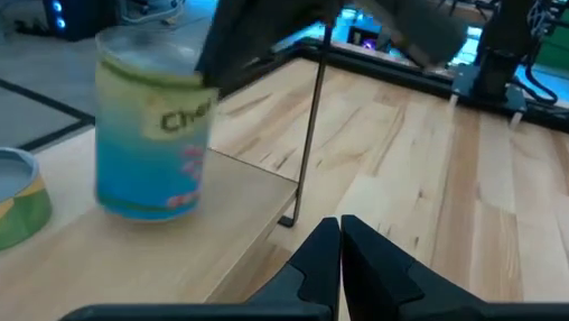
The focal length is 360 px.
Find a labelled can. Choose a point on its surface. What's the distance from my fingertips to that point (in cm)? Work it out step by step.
Where the fingertips would meet: pixel (338, 232), depth ≈ 11.0 cm
Labelled can: pixel (156, 102), depth ≈ 18.7 cm
Forward = object depth − fingertip depth = 18.7 − 11.0 = 7.7 cm
Right of the fingertips ≈ -8.7 cm
Down from the fingertips ≈ -5.3 cm
Straight-line distance = √(forward² + right² + down²) = √(7.7² + (-8.7)² + (-5.3)²) = 12.8 cm
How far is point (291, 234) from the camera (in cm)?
32.2
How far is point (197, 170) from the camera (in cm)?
22.9
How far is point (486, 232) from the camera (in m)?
0.36
